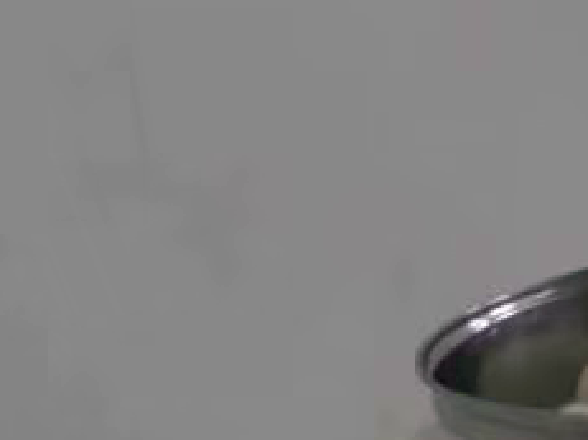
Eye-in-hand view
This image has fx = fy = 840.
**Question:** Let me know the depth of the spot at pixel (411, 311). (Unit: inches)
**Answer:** Approx. 26.7 in

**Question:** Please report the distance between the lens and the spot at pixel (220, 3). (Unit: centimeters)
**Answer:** Approx. 62.8 cm

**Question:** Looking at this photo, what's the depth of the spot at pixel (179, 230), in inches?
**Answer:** Approx. 24.7 in

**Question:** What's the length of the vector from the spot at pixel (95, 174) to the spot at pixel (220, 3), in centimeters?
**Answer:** Approx. 15.4 cm

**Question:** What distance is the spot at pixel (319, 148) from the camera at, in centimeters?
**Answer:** Approx. 65.2 cm

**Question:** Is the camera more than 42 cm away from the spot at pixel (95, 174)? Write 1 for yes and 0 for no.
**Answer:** 1

